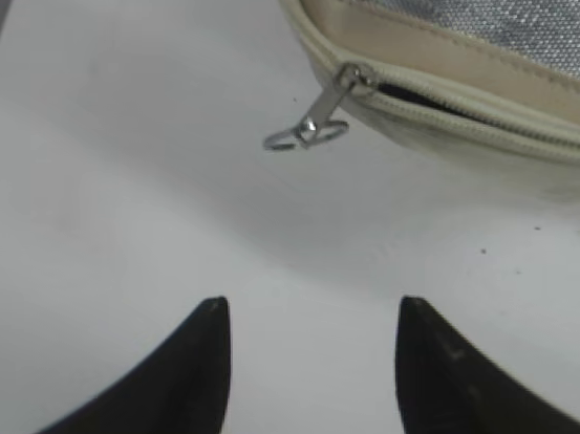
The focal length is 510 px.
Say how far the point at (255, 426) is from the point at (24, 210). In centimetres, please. ~20.8 cm
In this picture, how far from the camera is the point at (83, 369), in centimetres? ~34.6 cm
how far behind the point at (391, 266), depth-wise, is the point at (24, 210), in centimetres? ~7.0 cm
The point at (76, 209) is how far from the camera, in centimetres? ~34.2 cm
